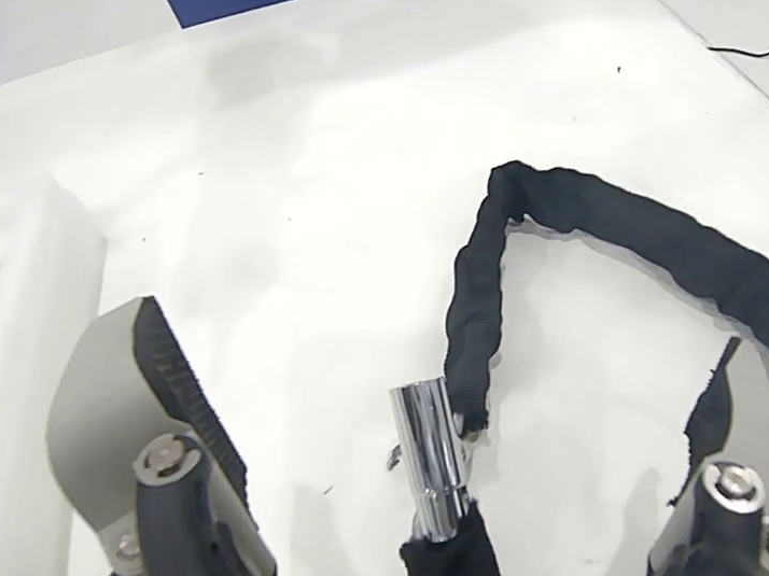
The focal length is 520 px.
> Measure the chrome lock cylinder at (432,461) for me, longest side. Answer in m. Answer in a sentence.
Physically, the chrome lock cylinder at (432,461) is about 0.050 m in length.
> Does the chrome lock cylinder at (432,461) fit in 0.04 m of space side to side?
yes
